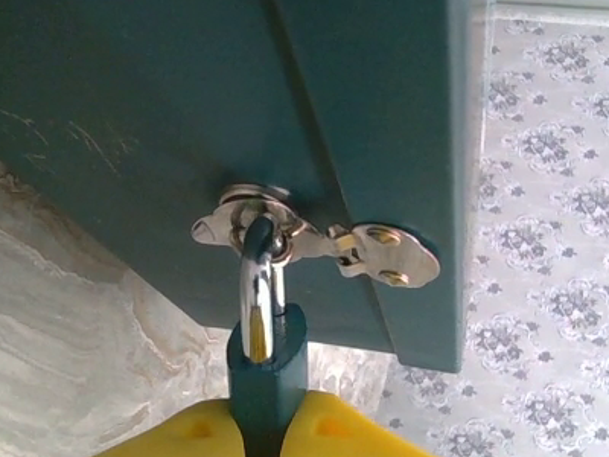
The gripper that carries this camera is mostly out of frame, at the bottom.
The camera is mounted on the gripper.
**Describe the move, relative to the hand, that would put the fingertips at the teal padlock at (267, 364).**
right 0.0 inches, up 0.8 inches, back 0.2 inches

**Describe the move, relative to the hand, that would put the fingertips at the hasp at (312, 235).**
right 0.3 inches, up 1.2 inches, forward 0.3 inches

